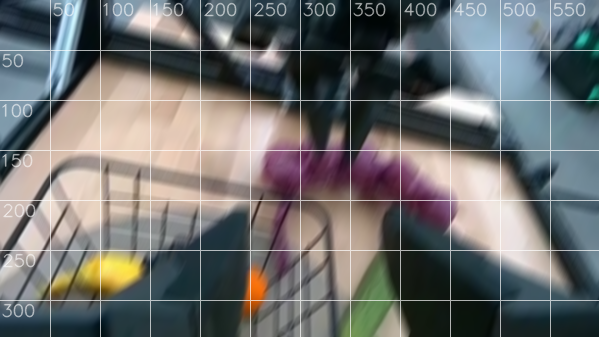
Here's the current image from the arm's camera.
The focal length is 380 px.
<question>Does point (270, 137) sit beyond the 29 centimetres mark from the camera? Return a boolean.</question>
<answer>True</answer>
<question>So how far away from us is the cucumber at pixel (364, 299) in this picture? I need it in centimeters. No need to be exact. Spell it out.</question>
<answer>Thirty-nine centimetres</answer>
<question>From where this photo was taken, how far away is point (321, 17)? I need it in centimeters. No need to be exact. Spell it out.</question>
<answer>Twenty-seven centimetres</answer>
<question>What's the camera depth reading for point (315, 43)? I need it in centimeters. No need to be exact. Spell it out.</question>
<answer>Twenty-seven centimetres</answer>
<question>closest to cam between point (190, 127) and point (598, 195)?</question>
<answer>Point (190, 127)</answer>
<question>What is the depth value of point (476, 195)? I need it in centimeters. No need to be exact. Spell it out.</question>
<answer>Sixty-one centimetres</answer>
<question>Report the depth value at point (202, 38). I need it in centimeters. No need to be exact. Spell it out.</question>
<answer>Fifty-five centimetres</answer>
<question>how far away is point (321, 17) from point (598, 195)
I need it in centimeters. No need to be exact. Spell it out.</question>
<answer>Two hundred seventy-one centimetres</answer>
